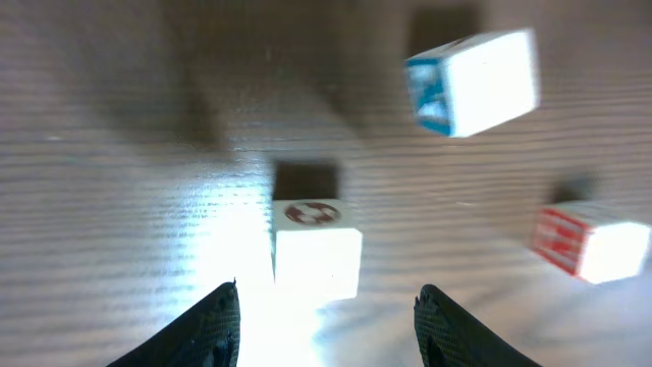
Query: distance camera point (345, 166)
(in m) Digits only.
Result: 0.15
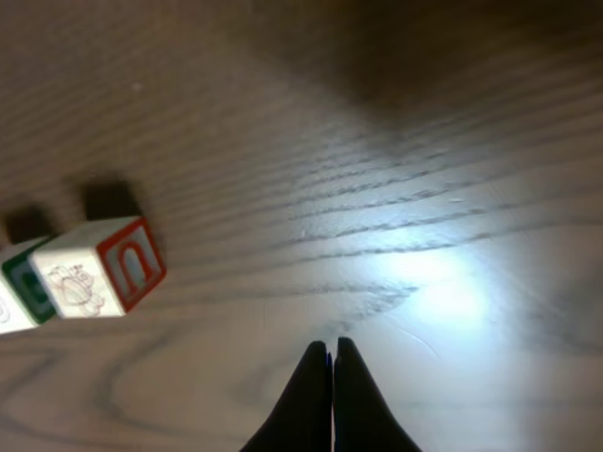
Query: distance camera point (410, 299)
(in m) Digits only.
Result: 0.15
